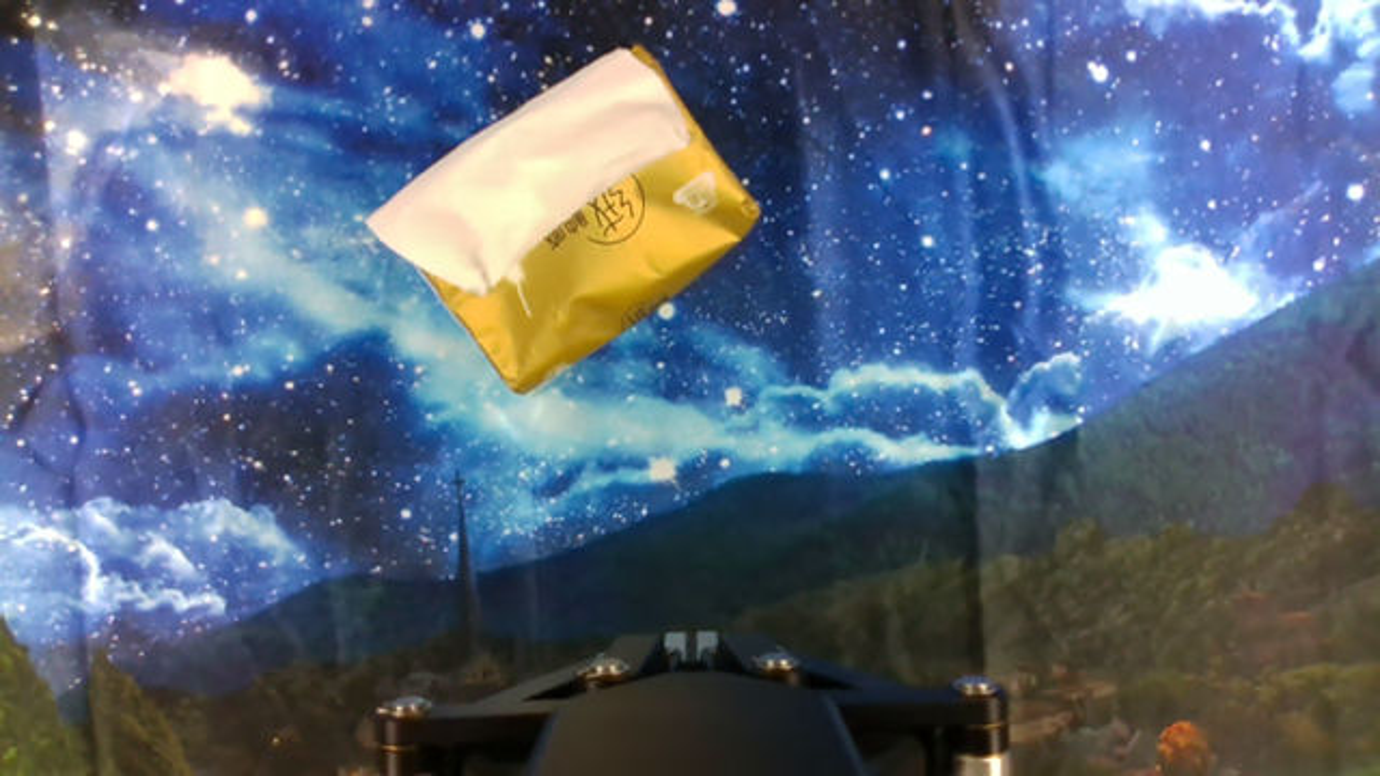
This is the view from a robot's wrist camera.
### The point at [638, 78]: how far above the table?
6.7 centimetres.

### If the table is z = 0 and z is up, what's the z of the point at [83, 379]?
0.0 centimetres.

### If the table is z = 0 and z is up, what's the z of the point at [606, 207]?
5.9 centimetres.

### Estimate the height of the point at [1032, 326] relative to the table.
0.0 centimetres.

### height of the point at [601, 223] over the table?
5.8 centimetres.

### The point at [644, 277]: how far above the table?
5.0 centimetres.

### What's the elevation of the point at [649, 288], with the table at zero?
4.7 centimetres.

